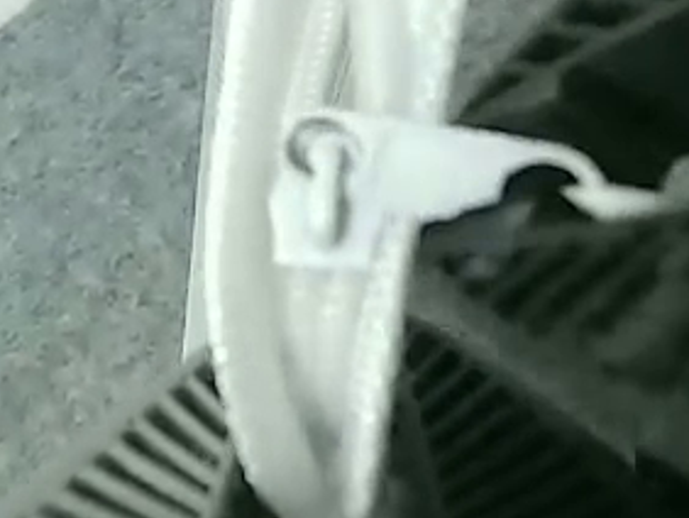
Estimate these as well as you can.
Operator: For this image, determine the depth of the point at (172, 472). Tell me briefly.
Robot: The range from the camera to the point at (172, 472) is 10 cm.
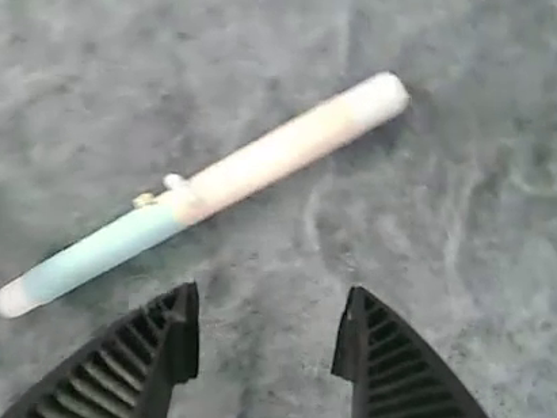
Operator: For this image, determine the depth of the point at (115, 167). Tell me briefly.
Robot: The range from the camera to the point at (115, 167) is 19 cm.
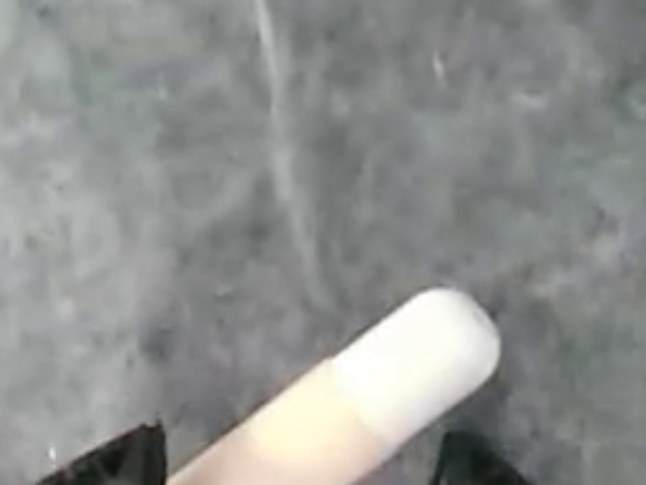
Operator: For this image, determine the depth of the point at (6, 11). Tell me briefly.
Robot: The range from the camera to the point at (6, 11) is 12 cm.
